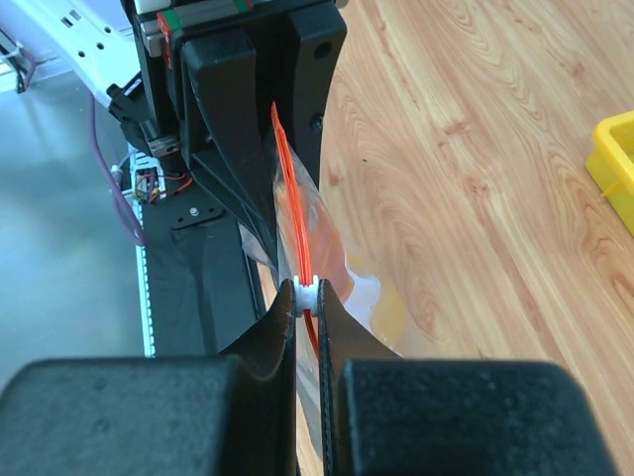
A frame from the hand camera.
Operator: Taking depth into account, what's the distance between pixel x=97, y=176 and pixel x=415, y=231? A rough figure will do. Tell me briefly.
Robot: Roughly 0.43 m in a straight line.
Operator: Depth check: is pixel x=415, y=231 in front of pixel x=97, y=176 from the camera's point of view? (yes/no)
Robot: Yes
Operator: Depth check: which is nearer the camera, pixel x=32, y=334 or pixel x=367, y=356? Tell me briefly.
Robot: Pixel x=367, y=356, I think.
